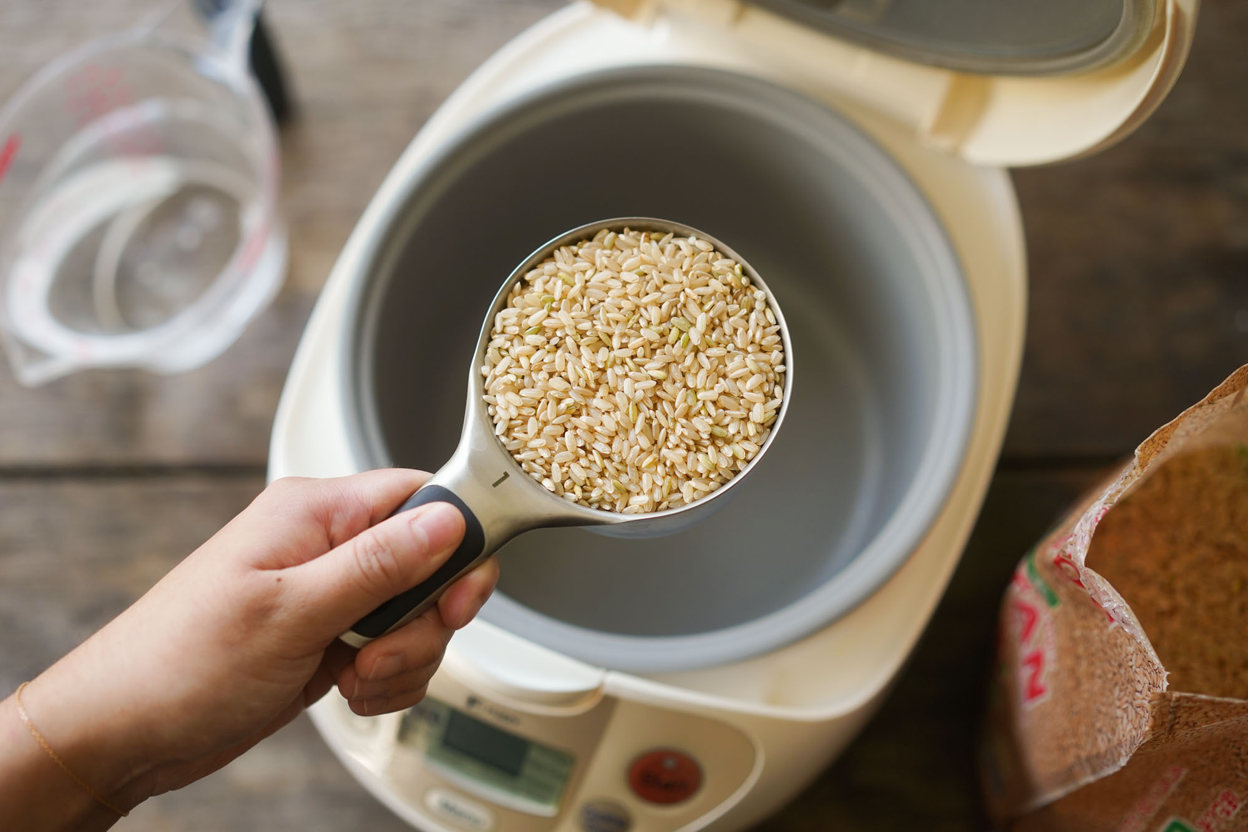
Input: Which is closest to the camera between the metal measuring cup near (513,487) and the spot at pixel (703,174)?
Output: The metal measuring cup near (513,487) is closer.
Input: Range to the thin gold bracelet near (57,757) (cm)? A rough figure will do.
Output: Estimated at 31 cm.
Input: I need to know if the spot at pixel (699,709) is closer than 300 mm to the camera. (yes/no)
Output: No
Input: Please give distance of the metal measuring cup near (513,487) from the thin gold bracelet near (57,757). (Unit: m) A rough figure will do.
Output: ~0.14 m
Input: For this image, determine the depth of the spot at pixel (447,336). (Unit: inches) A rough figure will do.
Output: Close to 17 in.
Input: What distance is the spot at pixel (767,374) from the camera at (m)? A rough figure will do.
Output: 0.34 m.
